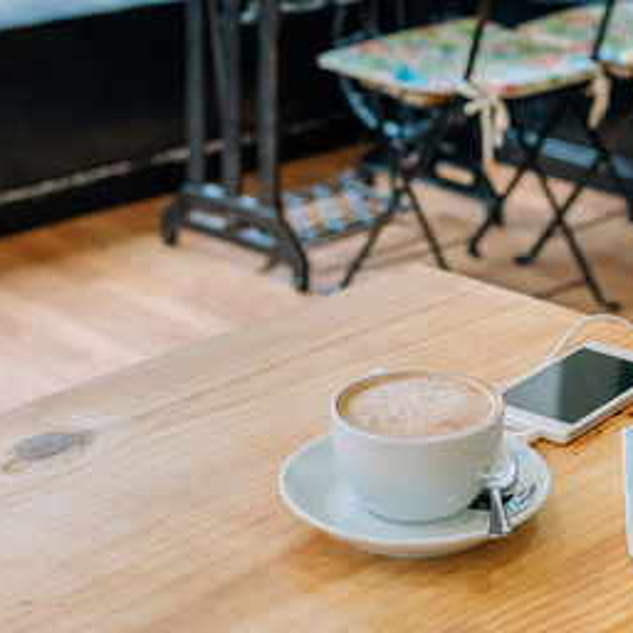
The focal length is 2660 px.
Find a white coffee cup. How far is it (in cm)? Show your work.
Position in the image: (416, 456)
Edges: (335, 458), (495, 453)
Apparent size = sqrt((495 - 335)^2 + (458 - 453)^2) = 160 px
True size ≈ 8.7 cm
Depth = focal length * true size / apparent size = 2660 * 8.7 / 160 = 144.6 cm
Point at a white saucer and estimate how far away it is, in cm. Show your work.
Position in the image: (396, 537)
Edges: (280, 495), (537, 510)
Apparent size = sqrt((537 - 280)^2 + (510 - 495)^2) = 257 px
True size ≈ 14.4 cm
Depth = focal length * true size / apparent size = 2660 * 14.4 / 257 = 149.0 cm
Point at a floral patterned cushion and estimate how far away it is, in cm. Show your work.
Position in the image: (448, 55)
Edges: (320, 58), (594, 65)
Apparent size = sqrt((594 - 320)^2 + (65 - 58)^2) = 274 px
True size ≈ 36.6 cm
Depth = focal length * true size / apparent size = 2660 * 36.6 / 274 = 355.3 cm
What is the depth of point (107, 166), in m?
4.12
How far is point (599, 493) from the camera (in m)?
1.55
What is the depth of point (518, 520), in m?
1.48
